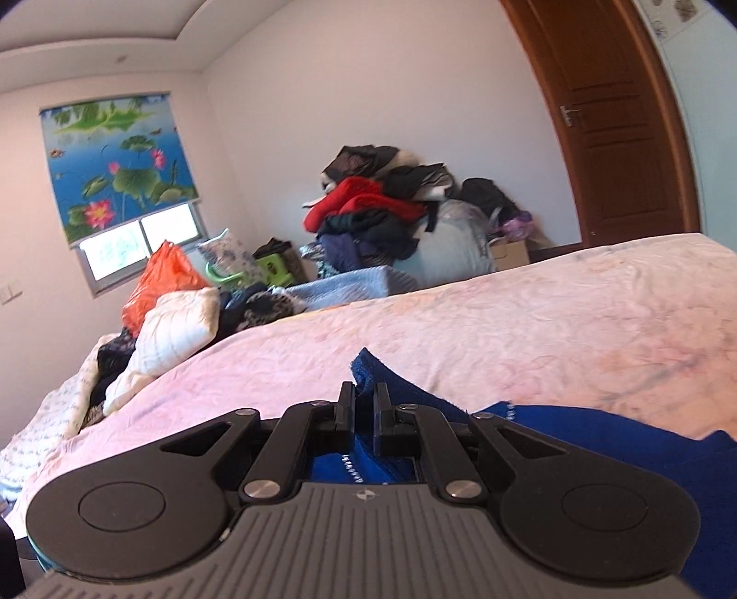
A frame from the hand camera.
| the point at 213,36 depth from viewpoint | 213.0 cm |
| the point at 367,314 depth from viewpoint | 73.0 cm |
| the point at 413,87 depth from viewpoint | 201.5 cm |
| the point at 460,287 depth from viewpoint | 68.2 cm |
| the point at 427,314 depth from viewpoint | 62.3 cm |
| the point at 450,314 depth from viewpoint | 58.5 cm |
